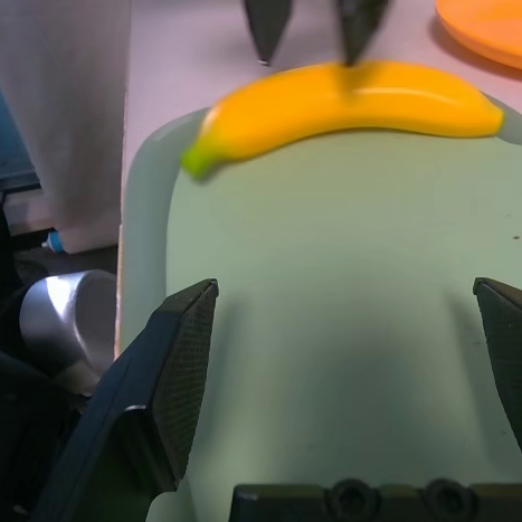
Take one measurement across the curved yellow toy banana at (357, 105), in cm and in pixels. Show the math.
Real size ≈ 14.2 cm
Edges: (201, 128), (478, 89)
Apparent size = √((478 - 201)² + (128 - 89)²) = 280 px
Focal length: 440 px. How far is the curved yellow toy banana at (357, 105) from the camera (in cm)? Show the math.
Depth = focal length · real size / apparent size = 440 · 14.2 / 280 = 22.3 cm
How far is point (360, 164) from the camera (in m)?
0.216
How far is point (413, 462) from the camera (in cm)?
12.5
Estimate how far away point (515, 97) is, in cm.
25.2
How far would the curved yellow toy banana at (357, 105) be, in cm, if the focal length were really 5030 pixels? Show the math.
Depth = focal length · real size / apparent size = 5030 · 14.2 / 280 = 255.1 cm
